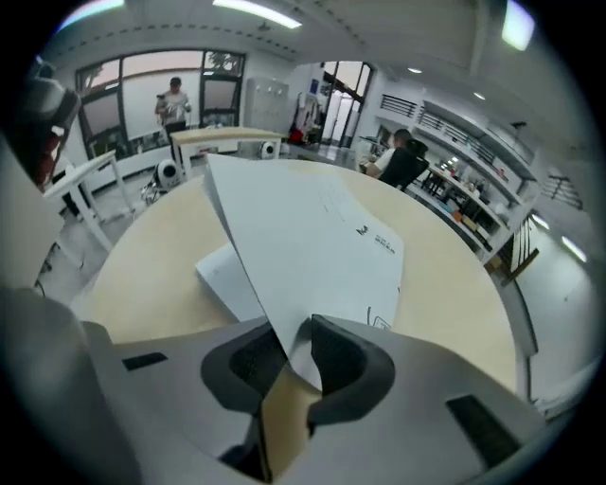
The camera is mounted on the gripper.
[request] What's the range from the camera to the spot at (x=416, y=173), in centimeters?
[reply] 116.5 cm.
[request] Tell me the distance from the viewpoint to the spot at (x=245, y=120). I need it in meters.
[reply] 2.570 m.
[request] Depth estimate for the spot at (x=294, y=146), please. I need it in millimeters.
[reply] 3421 mm.
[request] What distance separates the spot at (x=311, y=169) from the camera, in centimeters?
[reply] 45.3 cm.
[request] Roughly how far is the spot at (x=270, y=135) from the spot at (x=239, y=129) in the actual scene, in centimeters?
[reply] 45.2 cm.
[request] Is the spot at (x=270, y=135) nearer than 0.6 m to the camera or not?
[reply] No.
